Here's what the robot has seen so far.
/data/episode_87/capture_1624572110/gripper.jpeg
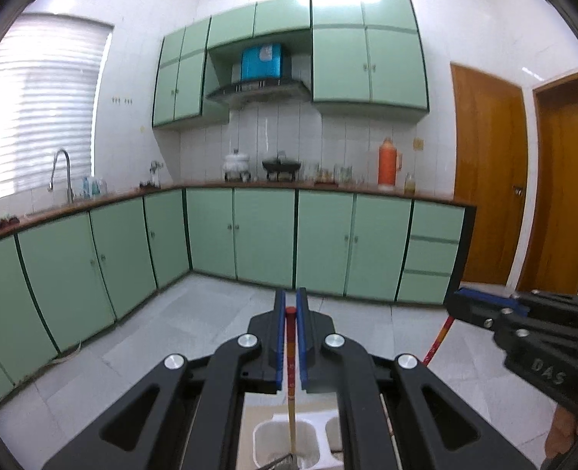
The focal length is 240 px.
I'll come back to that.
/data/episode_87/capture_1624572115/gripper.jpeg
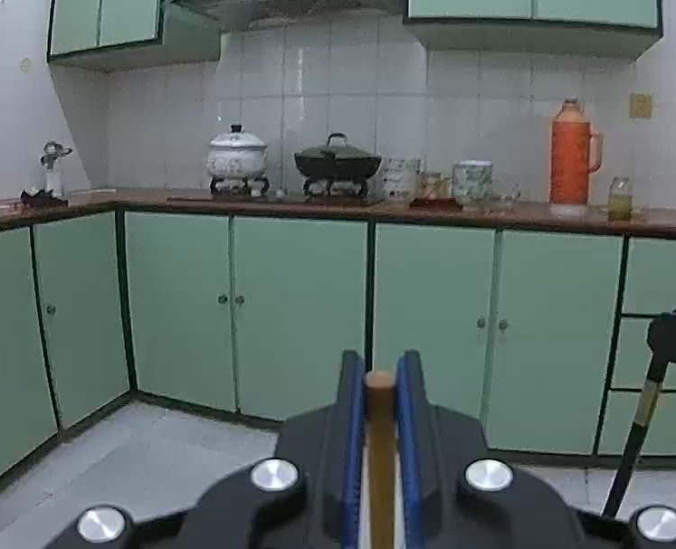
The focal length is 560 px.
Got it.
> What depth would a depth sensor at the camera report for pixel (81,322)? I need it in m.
Approx. 1.76 m
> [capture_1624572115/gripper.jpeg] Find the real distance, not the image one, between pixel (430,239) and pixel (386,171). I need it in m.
Approx. 0.28 m
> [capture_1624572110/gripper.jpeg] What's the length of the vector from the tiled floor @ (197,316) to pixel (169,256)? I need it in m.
Approx. 0.58 m
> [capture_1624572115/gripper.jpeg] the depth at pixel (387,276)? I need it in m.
Approx. 1.63 m
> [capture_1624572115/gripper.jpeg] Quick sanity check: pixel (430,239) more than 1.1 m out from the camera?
Yes
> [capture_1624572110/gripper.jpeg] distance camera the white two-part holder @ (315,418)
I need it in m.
Approx. 0.22 m
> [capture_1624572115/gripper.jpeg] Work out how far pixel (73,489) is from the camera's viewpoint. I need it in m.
Approx. 1.44 m
